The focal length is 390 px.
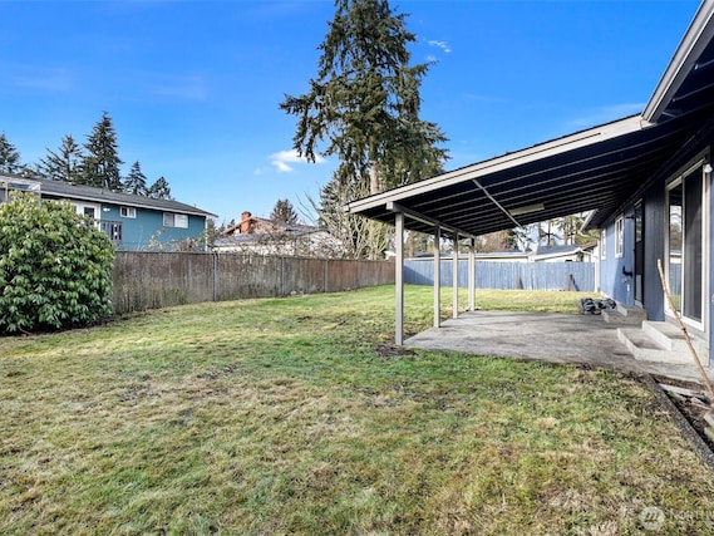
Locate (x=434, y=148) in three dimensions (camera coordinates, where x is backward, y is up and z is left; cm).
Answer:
(-2307, 707, -462)

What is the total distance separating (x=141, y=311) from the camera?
9342 mm

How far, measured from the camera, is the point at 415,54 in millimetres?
20744

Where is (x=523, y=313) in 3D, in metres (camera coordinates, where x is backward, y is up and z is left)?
(-9.14, -1.06, -3.92)

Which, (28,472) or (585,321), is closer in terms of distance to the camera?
(28,472)

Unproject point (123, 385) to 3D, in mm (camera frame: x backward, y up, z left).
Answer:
(-3723, -1136, 2248)

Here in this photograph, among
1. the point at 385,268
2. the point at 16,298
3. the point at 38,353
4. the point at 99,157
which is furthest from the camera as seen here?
the point at 99,157

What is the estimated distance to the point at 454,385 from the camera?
372 centimetres

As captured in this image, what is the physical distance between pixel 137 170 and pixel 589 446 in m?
47.3

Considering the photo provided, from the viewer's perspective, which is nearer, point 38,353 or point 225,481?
point 225,481

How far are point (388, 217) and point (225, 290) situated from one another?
7555 mm

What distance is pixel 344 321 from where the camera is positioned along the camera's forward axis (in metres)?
7.93

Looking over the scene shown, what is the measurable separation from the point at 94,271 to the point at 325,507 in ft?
23.5

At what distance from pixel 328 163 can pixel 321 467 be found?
2171cm

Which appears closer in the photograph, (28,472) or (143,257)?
(28,472)

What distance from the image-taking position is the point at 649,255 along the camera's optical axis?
6.41 meters

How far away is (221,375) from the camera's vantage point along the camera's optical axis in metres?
4.08

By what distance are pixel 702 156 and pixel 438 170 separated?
713 inches

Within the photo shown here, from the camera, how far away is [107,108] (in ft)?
116

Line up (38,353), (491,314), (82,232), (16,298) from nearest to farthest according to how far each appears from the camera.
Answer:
(38,353), (16,298), (82,232), (491,314)

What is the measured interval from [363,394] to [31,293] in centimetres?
620

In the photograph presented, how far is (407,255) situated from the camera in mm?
27466

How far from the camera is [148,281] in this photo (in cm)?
981
